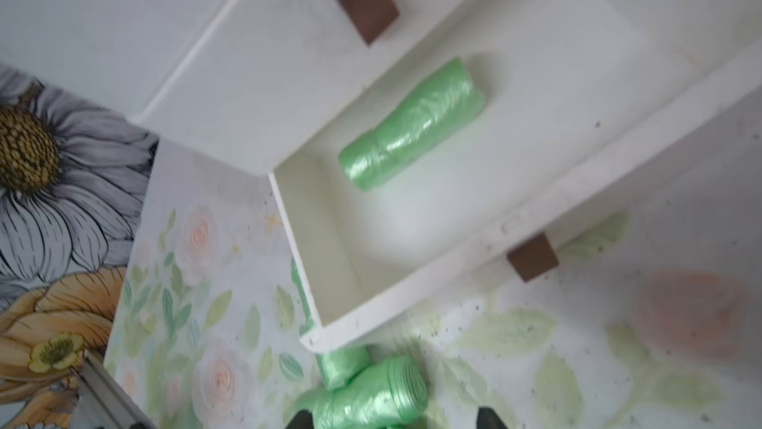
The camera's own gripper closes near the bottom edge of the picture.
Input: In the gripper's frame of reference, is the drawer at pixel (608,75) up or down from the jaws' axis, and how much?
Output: Up by 9.4 cm
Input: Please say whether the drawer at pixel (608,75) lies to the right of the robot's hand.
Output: Yes
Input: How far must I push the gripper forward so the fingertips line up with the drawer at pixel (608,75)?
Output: Around 14.8 cm
